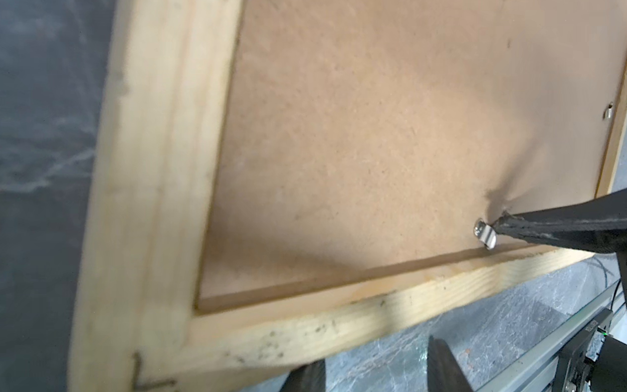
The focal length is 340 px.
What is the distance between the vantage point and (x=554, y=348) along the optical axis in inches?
11.48

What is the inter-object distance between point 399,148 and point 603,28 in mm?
194

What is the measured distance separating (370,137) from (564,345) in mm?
358

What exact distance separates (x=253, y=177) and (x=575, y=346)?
0.396 metres

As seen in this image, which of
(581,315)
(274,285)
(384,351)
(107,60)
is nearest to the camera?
(107,60)

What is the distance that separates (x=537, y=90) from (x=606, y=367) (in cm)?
36.5

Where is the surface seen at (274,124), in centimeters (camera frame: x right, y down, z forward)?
(-0.8, -1.5, 7.9)

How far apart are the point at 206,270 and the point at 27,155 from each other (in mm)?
35

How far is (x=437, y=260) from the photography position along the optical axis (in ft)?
0.414

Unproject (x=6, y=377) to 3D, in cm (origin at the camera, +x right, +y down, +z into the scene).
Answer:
(-5.3, 2.9, 7.4)

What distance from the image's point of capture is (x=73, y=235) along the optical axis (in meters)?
0.073

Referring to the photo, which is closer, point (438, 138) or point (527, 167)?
point (438, 138)

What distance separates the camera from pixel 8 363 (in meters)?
0.074

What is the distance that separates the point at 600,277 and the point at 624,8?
1.059ft

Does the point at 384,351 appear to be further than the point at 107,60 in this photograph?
Yes

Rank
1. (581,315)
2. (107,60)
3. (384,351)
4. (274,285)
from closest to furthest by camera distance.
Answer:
(107,60)
(274,285)
(384,351)
(581,315)

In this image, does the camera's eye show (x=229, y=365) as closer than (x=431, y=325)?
Yes

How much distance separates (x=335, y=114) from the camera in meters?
0.085

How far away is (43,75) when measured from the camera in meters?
0.064

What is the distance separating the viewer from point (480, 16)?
4.11 inches

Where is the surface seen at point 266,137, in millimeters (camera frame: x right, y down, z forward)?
(-10, -13, 79)

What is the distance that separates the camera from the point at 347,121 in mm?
88

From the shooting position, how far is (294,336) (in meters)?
0.087
